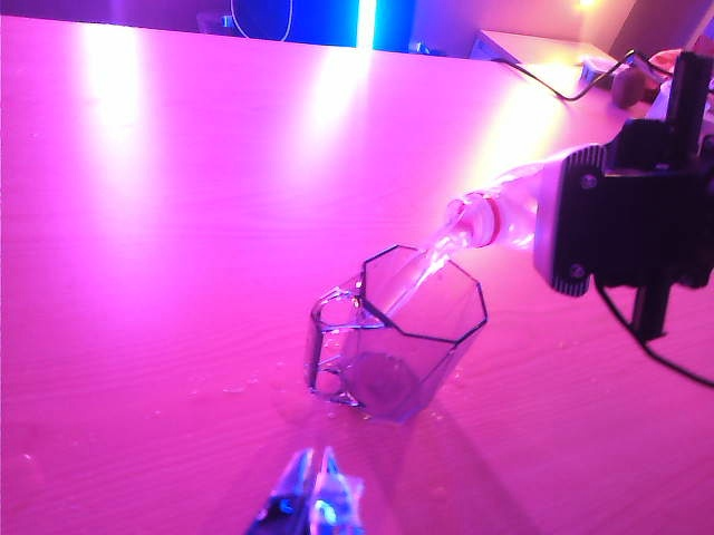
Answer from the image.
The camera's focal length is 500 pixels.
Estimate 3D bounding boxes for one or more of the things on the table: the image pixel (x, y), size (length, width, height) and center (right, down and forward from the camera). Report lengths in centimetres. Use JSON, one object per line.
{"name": "clear glass mug", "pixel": [382, 342], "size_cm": [10.0, 7.8, 10.5], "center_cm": [1.8, 4.9, 33.6]}

